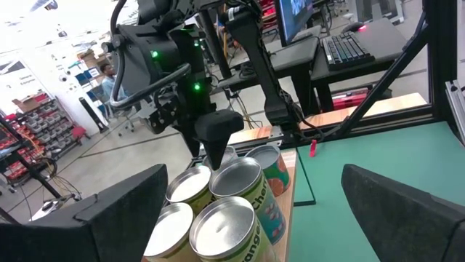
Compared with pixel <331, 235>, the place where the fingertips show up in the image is higher.
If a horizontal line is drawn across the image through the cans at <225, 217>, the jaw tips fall above it.
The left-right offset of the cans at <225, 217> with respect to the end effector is 1.9cm to the left.
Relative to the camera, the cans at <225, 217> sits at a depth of 22.9cm.
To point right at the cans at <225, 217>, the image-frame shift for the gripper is down.
